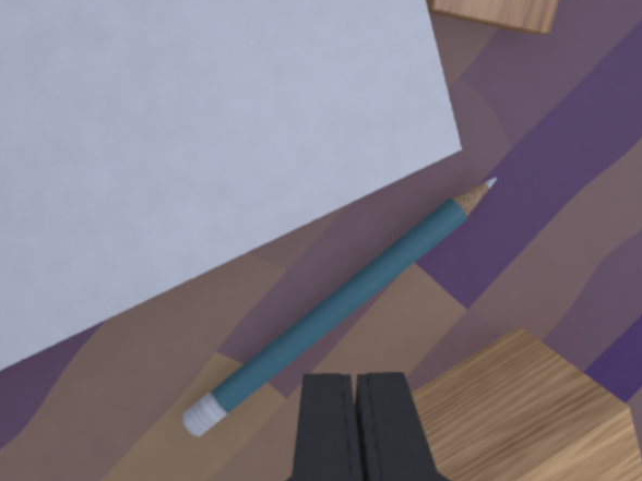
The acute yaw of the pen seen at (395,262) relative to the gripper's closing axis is 35°.
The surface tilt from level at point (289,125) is 0°.
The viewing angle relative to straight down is 28°.
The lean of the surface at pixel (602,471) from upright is 90°.
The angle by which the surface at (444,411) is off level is 90°.
